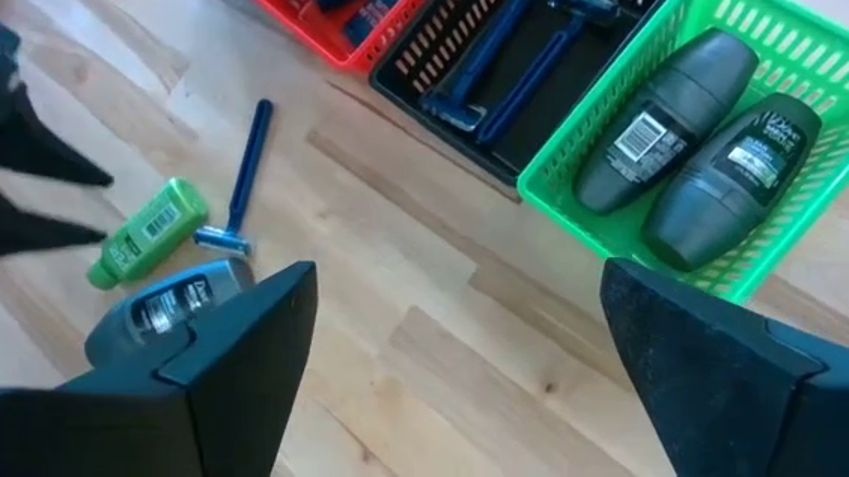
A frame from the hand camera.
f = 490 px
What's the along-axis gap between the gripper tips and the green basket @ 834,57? ~14.7 cm
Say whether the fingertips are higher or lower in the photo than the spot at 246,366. higher
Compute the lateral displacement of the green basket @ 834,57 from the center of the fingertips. right: 18.5 cm
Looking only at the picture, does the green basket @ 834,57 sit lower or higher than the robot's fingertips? higher
